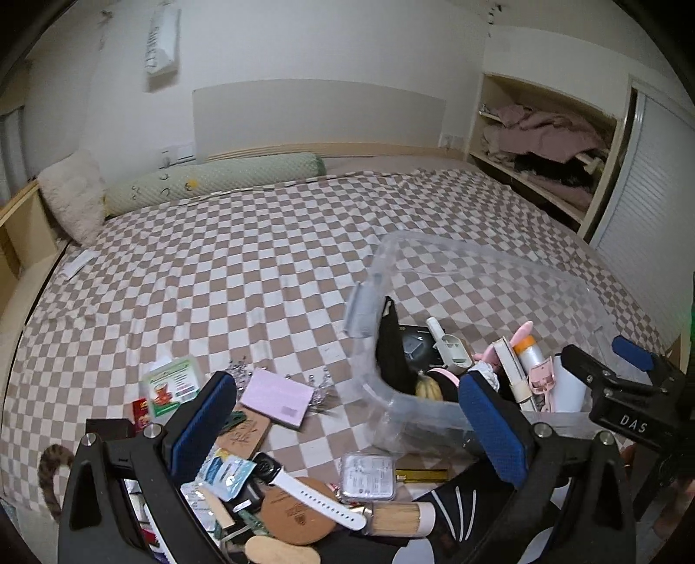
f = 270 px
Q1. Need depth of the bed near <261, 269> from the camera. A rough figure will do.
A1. 0.57 metres.

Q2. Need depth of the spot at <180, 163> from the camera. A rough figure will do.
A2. 0.82 metres.

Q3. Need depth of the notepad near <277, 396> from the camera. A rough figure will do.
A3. 0.35 metres.

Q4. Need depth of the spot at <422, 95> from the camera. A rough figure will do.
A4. 0.96 metres.

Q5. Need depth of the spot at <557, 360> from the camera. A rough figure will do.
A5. 0.29 metres.

